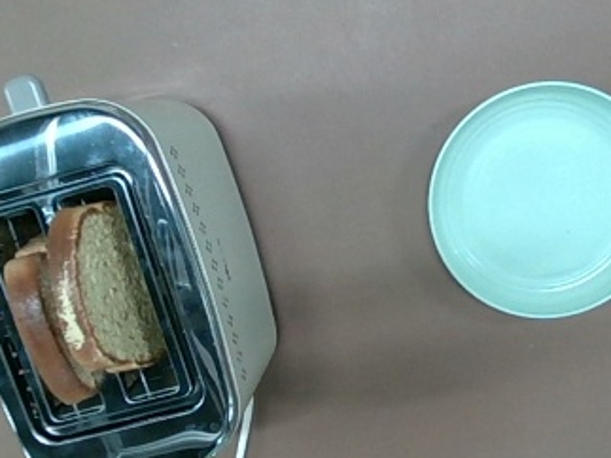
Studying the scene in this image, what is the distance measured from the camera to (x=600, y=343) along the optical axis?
630 mm

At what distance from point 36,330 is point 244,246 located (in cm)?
18.7

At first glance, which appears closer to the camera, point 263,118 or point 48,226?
point 48,226

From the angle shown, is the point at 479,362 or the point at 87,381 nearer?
the point at 87,381

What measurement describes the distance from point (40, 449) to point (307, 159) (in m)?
0.300

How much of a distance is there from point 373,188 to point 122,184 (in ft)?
0.780

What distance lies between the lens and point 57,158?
1.526 ft

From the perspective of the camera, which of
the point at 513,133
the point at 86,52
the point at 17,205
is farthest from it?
the point at 86,52

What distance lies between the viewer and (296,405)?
67.5 centimetres

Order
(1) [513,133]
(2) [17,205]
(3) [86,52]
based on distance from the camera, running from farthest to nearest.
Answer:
1. (3) [86,52]
2. (1) [513,133]
3. (2) [17,205]

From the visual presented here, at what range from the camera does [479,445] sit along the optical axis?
2.170 ft

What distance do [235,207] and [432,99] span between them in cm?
18.7

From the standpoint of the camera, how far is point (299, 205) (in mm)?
641

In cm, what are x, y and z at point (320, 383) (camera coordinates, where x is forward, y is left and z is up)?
(66.8, -1.5, -14.0)

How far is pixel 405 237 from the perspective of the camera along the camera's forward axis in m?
0.635

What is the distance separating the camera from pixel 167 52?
24.85 inches

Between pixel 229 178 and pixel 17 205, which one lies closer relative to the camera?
pixel 17 205

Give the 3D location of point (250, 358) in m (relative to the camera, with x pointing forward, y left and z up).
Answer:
(0.542, 0.039, -0.094)

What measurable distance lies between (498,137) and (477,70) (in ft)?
0.190

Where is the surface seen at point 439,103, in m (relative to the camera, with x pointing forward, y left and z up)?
(0.611, -0.114, 0.106)

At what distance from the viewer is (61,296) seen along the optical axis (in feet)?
1.435

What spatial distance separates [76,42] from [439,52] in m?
0.305

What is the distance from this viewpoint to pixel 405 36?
0.604 metres
